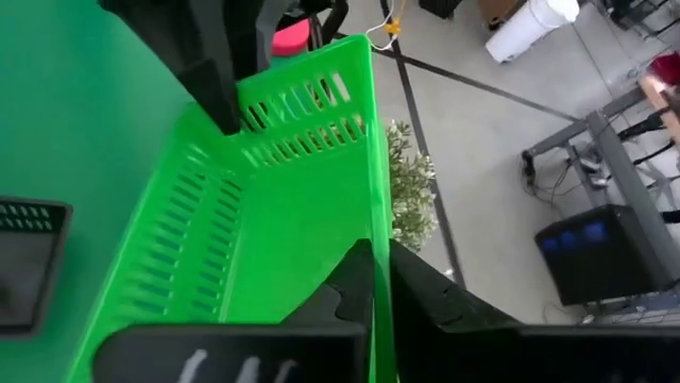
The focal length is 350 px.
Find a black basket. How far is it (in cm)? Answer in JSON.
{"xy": [34, 219], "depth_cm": 30.7}
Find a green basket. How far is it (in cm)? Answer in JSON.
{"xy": [266, 197], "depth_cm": 19.6}
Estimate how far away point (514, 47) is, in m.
2.89
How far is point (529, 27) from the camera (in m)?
2.72
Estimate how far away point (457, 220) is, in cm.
191.5
